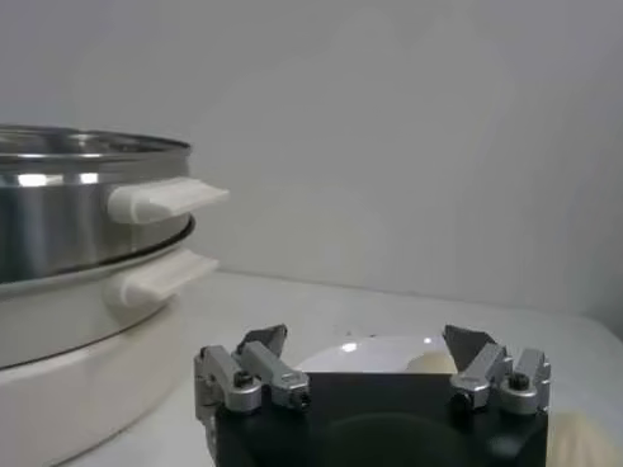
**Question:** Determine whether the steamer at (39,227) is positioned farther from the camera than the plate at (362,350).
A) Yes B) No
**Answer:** B) No

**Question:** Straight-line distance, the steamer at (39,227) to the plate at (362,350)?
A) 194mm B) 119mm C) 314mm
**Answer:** C) 314mm

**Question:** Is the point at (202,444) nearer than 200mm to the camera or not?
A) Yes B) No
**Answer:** B) No

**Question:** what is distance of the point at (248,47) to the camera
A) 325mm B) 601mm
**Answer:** B) 601mm

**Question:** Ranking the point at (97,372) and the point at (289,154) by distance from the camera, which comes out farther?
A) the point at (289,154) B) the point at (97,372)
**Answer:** A) the point at (289,154)

